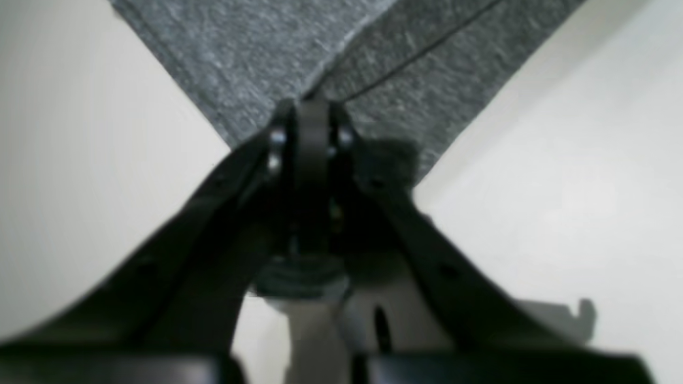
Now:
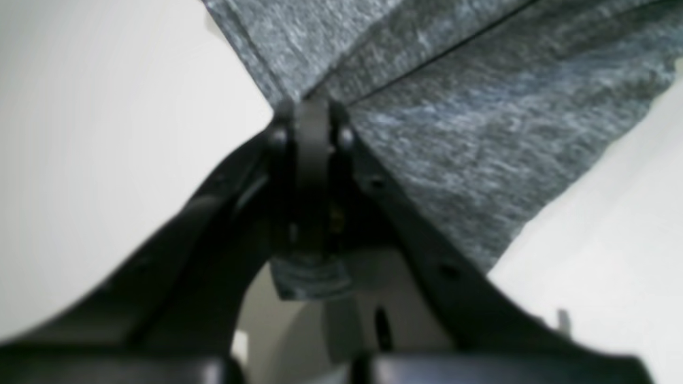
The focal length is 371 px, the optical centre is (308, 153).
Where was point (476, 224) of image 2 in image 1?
hidden
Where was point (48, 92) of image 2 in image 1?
[10, 100]
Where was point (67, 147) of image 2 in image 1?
[29, 139]
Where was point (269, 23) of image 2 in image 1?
[153, 4]
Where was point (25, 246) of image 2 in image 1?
[11, 225]
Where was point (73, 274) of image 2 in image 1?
[46, 236]
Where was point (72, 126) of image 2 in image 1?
[30, 122]
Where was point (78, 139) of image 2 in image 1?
[36, 131]
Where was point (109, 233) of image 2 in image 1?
[67, 197]
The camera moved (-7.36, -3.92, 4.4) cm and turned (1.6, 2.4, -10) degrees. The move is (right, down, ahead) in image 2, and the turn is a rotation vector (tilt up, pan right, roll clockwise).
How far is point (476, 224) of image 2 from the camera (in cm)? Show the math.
Match in image 1: hidden, so can't triangulate
Depth by eye ≈ 13.0 cm
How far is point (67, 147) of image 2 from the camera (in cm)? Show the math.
Match in image 1: (29, 139)
Lens distortion: small
Without the rotation = (29, 139) rotated by (-1.6, -2.4, 10) degrees = (11, 98)
Parallax in x = 11 − 67 = -56 px
Pixels from centre = 11 − 308 = -297 px
Depth = (focal length × move right − pixels from centre × move ahead) / parallax = (371 × (-7.36) − (-297) × 4.4) / (-56) = (-2730.56 − (-1306.8)) / (-56) = -1423.76 / (-56) = 25.4 cm
